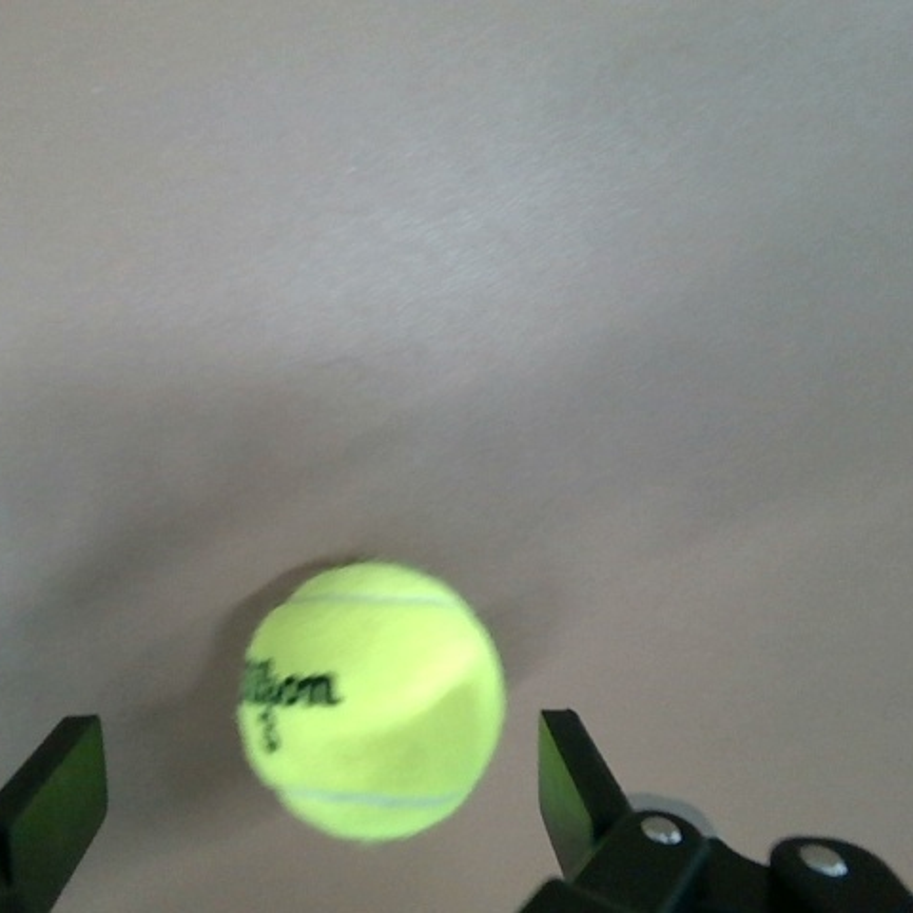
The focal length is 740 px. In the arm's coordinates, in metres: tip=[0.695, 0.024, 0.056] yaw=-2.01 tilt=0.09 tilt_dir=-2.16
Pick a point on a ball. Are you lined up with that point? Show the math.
Ball: at (373, 689)
Spot straight below the gripper: (322, 719)
Offset right in the image ≈ 0.012 m
Offset up in the image ≈ 0.007 m
Image right, in the arm's axes = (cos(yaw), sin(yaw)) = (cos(-2.01), sin(-2.01)) = (-0.425, -0.905)
Image up, in the arm's axes = (-sin(yaw), cos(yaw)) = (0.905, -0.425)
Move = offset right · image right + offset up · image up = 0.012 · (-0.425, -0.905) + 0.007 · (0.905, -0.425) = (0.001, -0.014) m
Goal = tip + move = (0.695, 0.024) + (0.001, -0.014) = (0.696, 0.010) m
Distance to move = √(0.001² + (-0.014)²) = 0.014 m
Lined up (within 0.02 m)? 0.014 < 0.02, so yes
